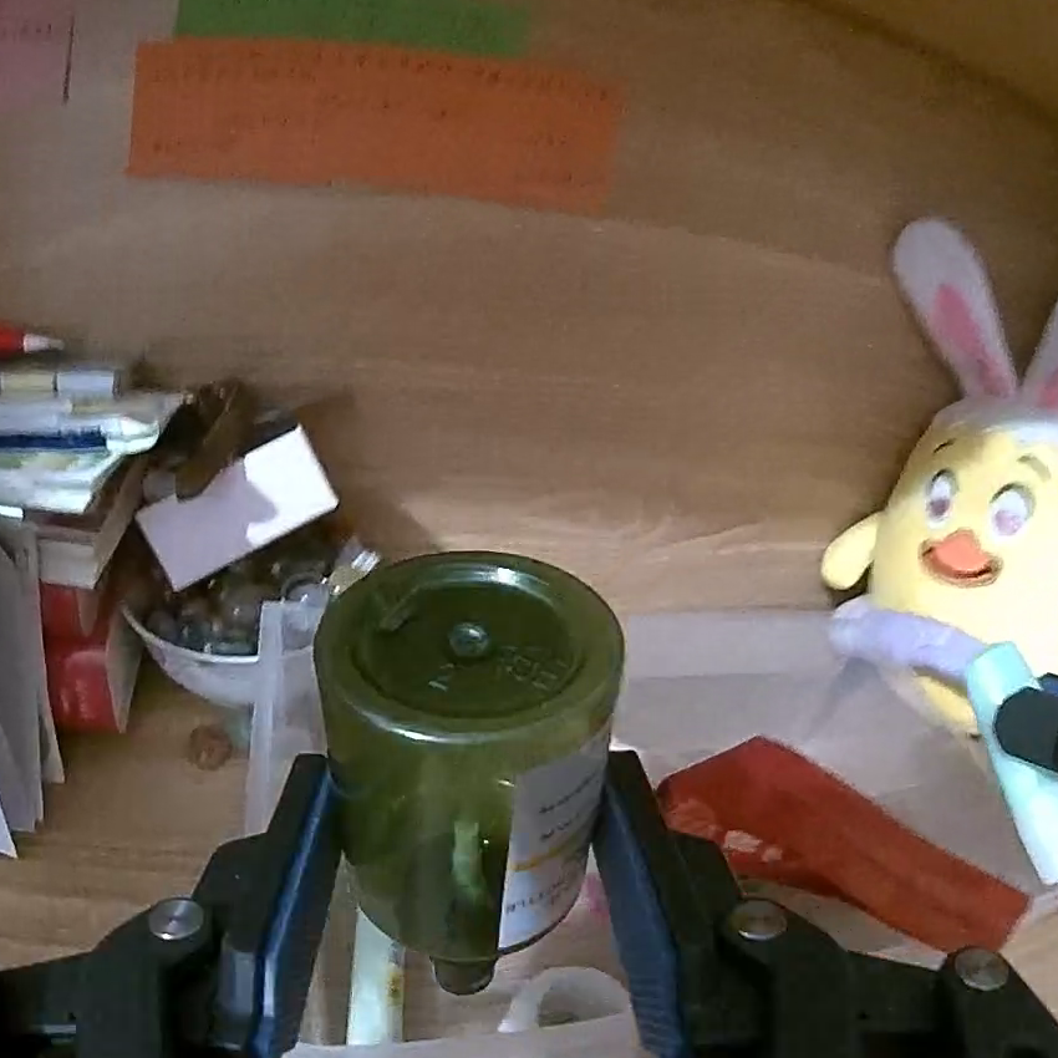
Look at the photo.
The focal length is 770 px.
In this photo, the way the yellow chick plush must go, left or right, to reach the dark green bottle is left.
With the yellow chick plush as reference, camera depth of the dark green bottle: closer.
